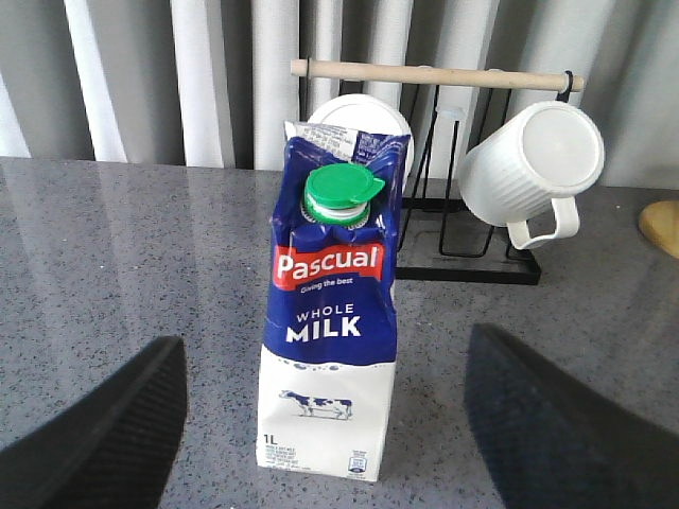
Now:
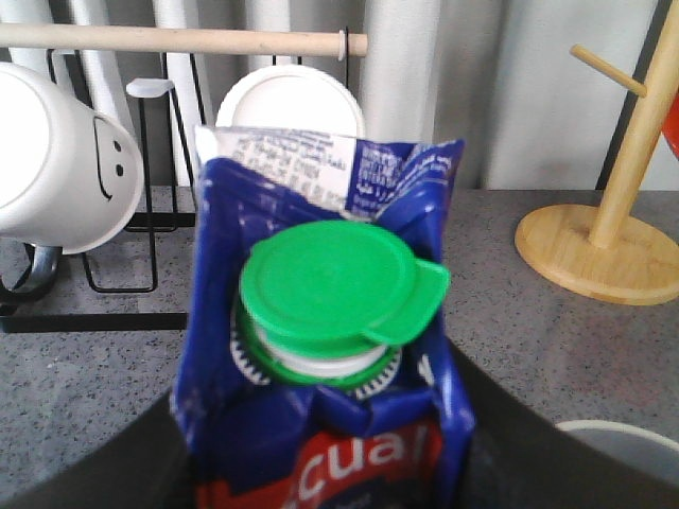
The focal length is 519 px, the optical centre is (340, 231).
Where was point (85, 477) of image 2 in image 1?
on the gripper
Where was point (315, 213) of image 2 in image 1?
moved
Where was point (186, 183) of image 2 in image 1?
hidden
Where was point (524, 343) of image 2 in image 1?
[672, 299]
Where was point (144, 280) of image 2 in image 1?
hidden
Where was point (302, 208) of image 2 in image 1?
moved
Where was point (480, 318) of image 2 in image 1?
[634, 283]
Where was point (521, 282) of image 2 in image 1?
[654, 258]
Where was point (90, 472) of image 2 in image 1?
on the gripper
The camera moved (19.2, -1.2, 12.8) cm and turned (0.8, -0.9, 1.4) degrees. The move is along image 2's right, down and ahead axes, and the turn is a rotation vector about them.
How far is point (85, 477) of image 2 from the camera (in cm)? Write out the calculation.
Same point in image 1: it moves with the camera, so can't triangulate
Depth by eye ~ 6.5 cm
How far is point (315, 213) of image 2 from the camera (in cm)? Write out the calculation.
Same point in image 1: it moved, so can't triangulate
Depth by eye ~ 9.9 cm
